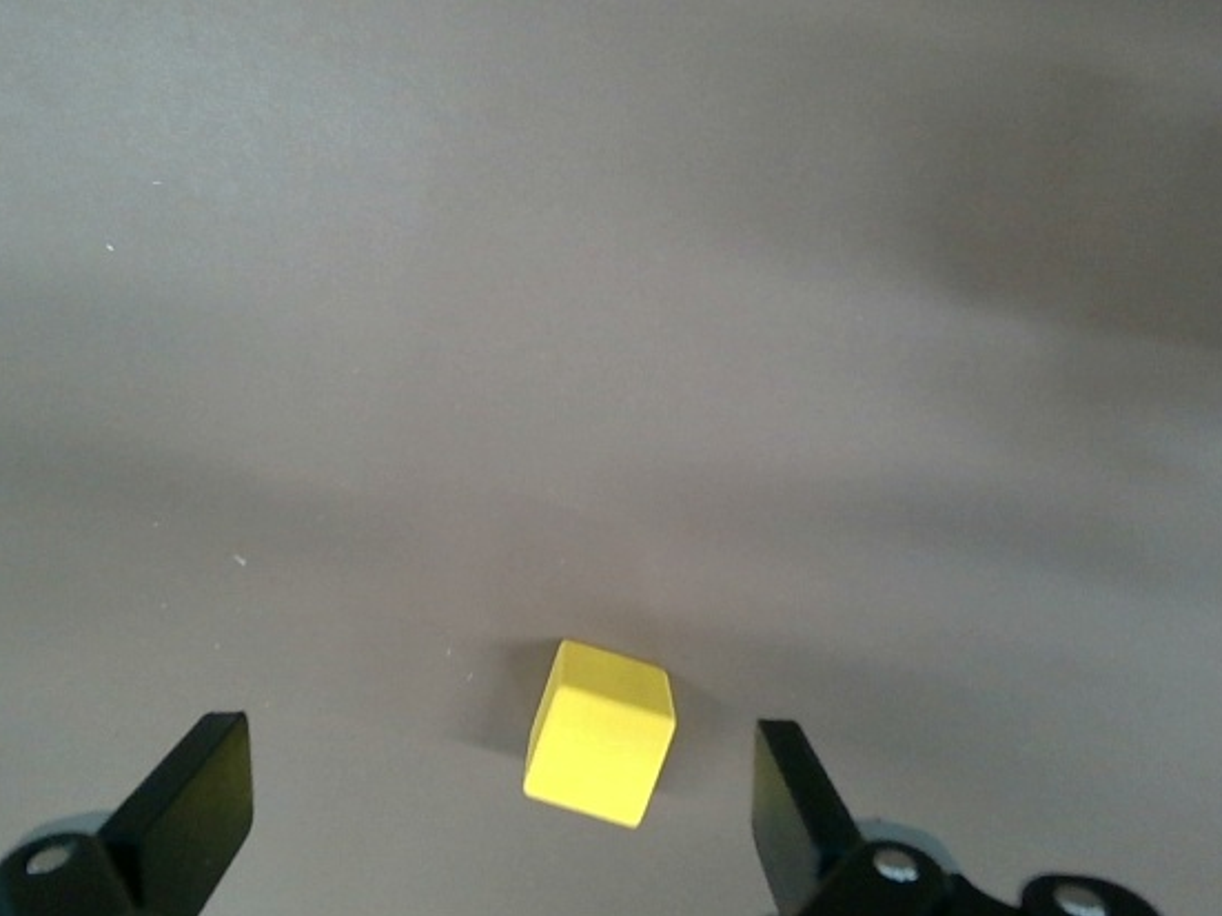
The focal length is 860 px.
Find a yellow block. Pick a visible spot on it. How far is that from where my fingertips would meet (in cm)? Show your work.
Where the fingertips would meet: pixel (510, 739), depth ~ 16.4 cm
Yellow block: pixel (602, 728), depth ~ 33.4 cm
Forward = object depth - fingertip depth = 33.4 - 16.4 = 17.0 cm
Right of the fingertips ~ 2.5 cm
Down from the fingertips ~ 5.8 cm
Straight-line distance = sqrt(forward**2 + right**2 + down**2) = sqrt(17.0**2 + 2.5**2 + 5.8**2) = 18.1 cm
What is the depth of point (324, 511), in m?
0.375
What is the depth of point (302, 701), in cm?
39.1
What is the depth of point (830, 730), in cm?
38.4
